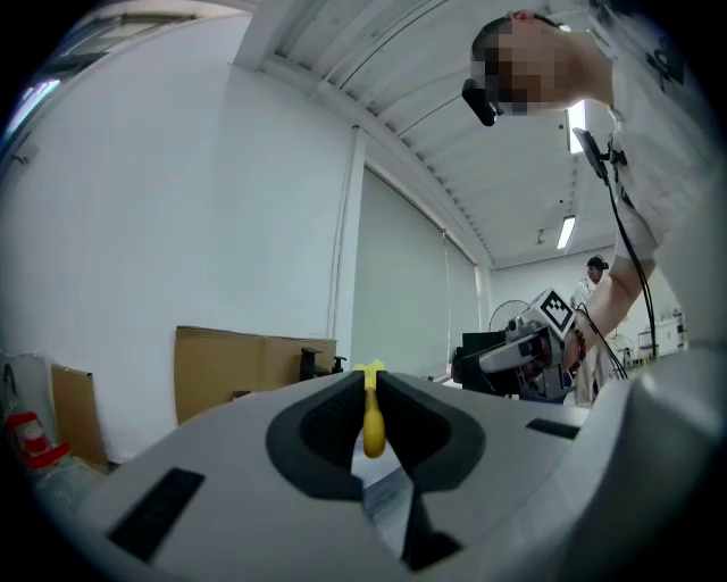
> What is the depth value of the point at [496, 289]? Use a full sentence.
Relative to the camera, the point at [496, 289] sits at a depth of 12 ft.
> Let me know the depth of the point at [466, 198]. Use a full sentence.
The distance from the camera to the point at [466, 198] comes out to 7 ft.
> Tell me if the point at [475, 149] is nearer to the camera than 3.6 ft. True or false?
False
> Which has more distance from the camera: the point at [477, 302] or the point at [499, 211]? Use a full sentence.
Between the point at [499, 211] and the point at [477, 302], the greater distance from the camera belongs to the point at [477, 302].
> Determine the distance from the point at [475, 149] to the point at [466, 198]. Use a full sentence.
Taking depth into account, the point at [475, 149] and the point at [466, 198] are 3 ft apart.
